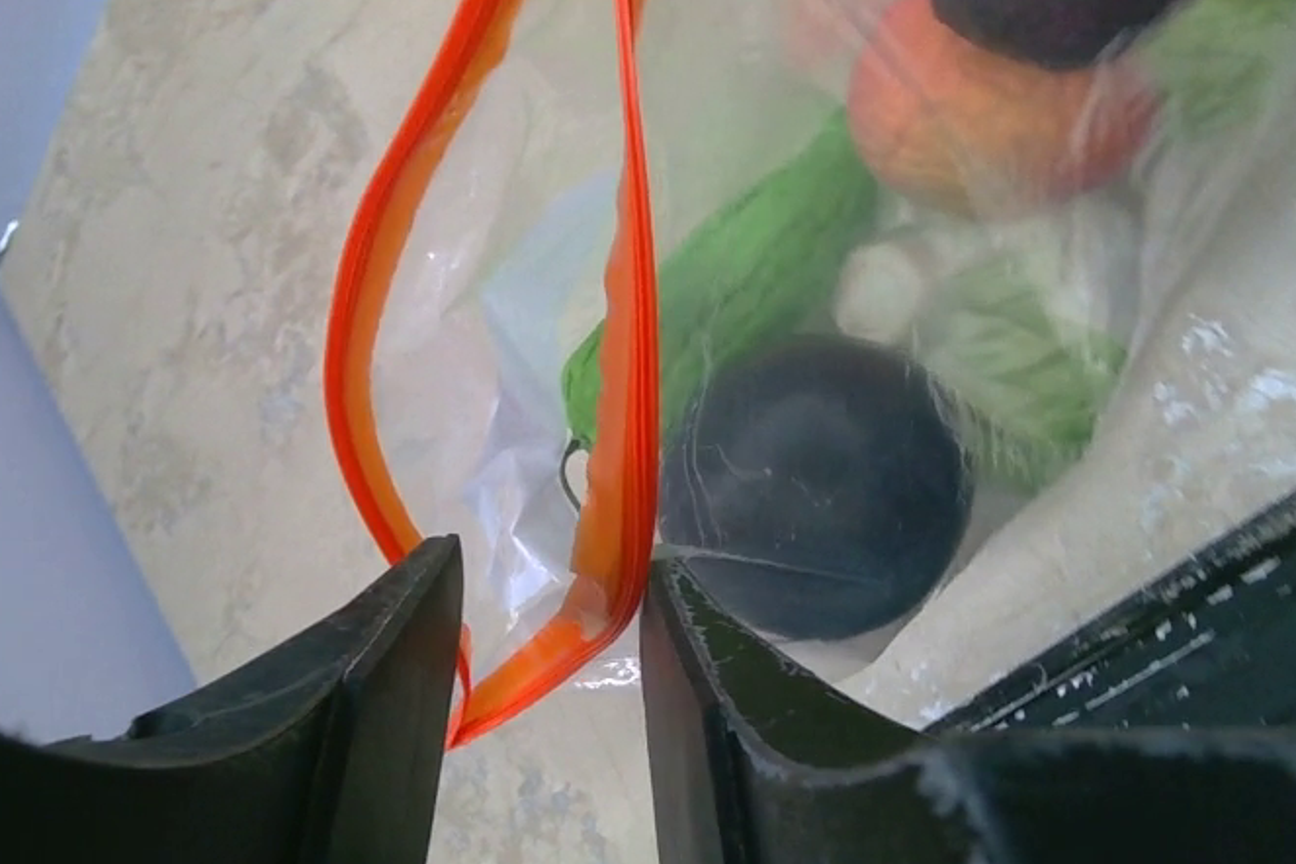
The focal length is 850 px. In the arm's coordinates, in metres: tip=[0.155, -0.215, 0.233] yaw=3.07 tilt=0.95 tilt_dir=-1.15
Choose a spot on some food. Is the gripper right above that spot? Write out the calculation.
Food: at (992, 137)
Going straight down, the gripper lands at: (880, 463)
Gap right in the image: about 0.041 m
Gap up in the image: about 0.120 m
Image right, in the arm's axes = (cos(yaw), sin(yaw)) = (cos(3.07), sin(3.07)) = (-0.997, 0.072)
Image up, in the arm's axes = (-sin(yaw), cos(yaw)) = (-0.072, -0.997)
Move = gap right * image right + gap up * image up = 0.041 * (-0.997, 0.072) + 0.120 * (-0.072, -0.997) = (-0.050, -0.117) m
New position = tip + move = (0.155, -0.215) + (-0.050, -0.117) = (0.105, -0.332) m
Distance to move = sqrt((-0.050)^2 + (-0.117)^2) = 0.127 m
Lined up (within 0.02 m)? 0.127 >= 0.02, so no
